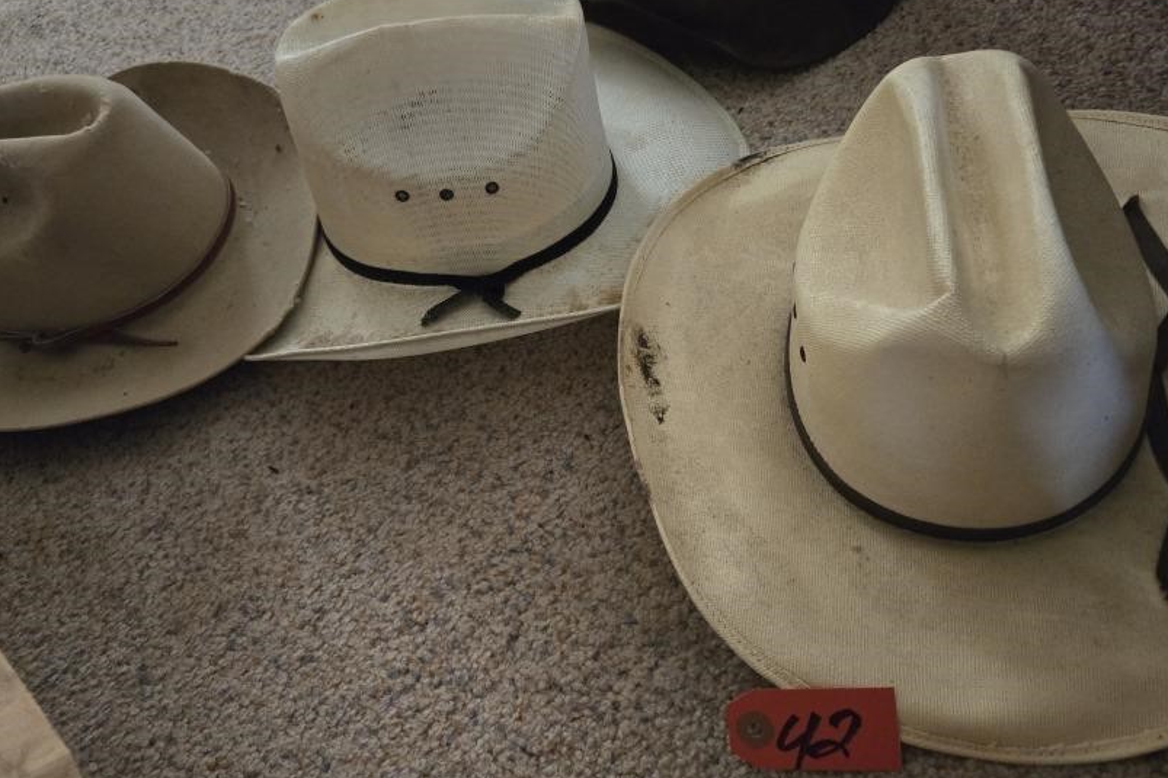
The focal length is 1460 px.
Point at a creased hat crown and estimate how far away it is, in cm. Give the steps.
Location: (968, 303)
Opposite edges: (950, 57), (985, 525)
Apparent size = √((985 − 950)² + (525 − 57)²) = 469 px
Real size ≈ 21.9 cm
Depth = focal length × real size ÷ apparent size = 1460 × 21.9 ÷ 469 = 68.2 cm
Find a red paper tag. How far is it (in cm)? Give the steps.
Location: (816, 729)
Opposite edges: (725, 723), (899, 732)
Apparent size = √((899 − 725)² + (732 − 723)²) = 174 px
Real size ≈ 8.7 cm
Depth = focal length × real size ÷ apparent size = 1460 × 8.7 ÷ 174 = 73.0 cm
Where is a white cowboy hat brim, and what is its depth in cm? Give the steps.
Location: (566, 284)
Opposite edges: (253, 359), (723, 109)
Apparent size = √((723 − 253)² + (359 − 109)²) = 532 px
Real size ≈ 33.2 cm
Depth = focal length × real size ÷ apparent size = 1460 × 33.2 ÷ 532 = 91.1 cm
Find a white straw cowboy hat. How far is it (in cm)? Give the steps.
Location: (479, 160)
Opposite edges: (250, 357), (688, 80)
Apparent size = √((688 − 250)² + (357 − 80)²) = 518 px
Real size ≈ 30.6 cm
Depth = focal length × real size ÷ apparent size = 1460 × 30.6 ÷ 518 = 86.2 cm
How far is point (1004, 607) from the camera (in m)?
0.713
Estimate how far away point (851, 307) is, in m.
0.683
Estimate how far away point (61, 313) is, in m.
0.891
